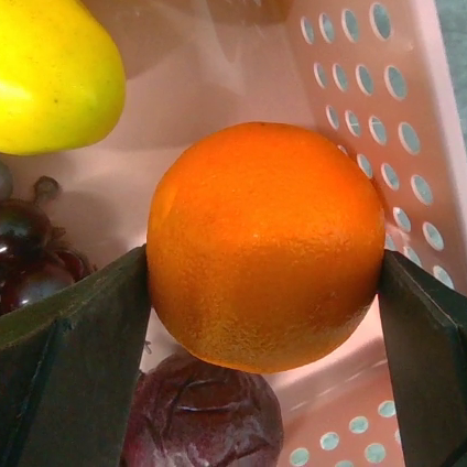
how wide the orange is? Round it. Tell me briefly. Width-wise, the orange comes in at 0.06 metres.
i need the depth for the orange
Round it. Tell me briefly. The orange is at a depth of 0.12 metres.
